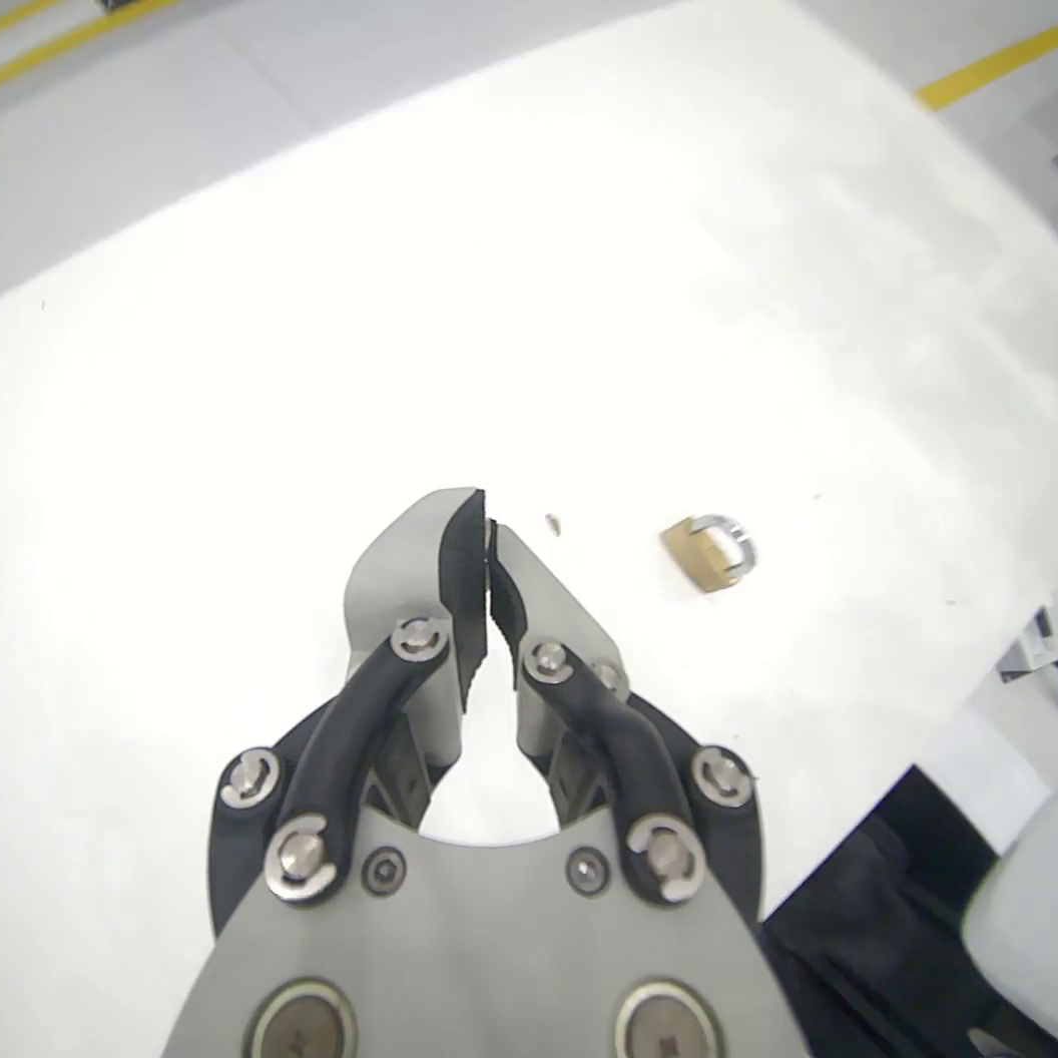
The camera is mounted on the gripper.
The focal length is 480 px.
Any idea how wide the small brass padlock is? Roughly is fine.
That'd be about 0.04m.

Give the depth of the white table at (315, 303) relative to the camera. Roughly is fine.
Looks like 0.31m.

